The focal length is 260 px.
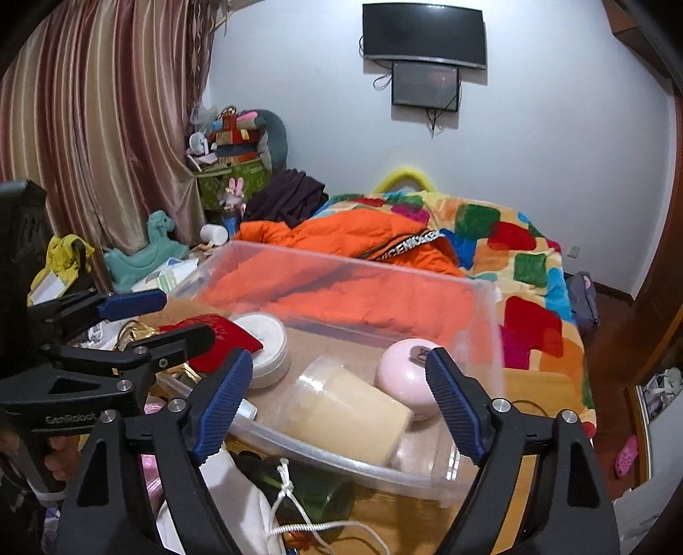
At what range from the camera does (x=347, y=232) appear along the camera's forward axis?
0.363 meters

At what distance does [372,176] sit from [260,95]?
3.493ft

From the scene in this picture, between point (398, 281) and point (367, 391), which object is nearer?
point (367, 391)

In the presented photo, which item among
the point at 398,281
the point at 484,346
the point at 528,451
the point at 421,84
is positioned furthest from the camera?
the point at 421,84

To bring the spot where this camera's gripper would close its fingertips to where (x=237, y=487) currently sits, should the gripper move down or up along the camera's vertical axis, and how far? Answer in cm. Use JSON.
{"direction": "down", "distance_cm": 6.7}

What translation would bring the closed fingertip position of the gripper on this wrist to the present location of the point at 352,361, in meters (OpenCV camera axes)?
(0.013, 0.033, 0.099)

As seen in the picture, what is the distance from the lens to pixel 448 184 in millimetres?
1495

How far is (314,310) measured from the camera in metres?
0.266

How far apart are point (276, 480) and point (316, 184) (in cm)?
113.7

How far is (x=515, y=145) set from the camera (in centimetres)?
116.0

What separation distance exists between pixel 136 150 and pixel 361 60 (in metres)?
1.586

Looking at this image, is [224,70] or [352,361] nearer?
[352,361]

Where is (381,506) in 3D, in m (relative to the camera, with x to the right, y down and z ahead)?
(0.031, 0.150, 0.128)

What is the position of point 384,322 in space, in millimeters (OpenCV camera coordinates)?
(44, 35, 237)

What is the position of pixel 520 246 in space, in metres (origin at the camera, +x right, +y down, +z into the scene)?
(0.509, -0.104, 0.597)

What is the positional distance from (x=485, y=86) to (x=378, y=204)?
113.6 centimetres

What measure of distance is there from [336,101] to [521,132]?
47.08 inches

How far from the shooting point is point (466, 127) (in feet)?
4.060

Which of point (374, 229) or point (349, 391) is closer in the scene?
point (349, 391)

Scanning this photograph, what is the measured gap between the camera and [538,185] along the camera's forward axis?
1222 mm

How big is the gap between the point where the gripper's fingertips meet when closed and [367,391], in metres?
0.032

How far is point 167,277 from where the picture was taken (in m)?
0.745

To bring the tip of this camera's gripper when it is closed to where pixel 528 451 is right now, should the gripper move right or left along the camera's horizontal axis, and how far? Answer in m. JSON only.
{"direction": "right", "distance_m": 0.061}

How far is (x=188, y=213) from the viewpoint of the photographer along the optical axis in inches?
65.77

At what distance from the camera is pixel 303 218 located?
3.320 ft

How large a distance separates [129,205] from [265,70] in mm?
1357

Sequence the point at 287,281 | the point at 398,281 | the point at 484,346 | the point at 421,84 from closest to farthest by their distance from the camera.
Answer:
the point at 484,346
the point at 398,281
the point at 287,281
the point at 421,84
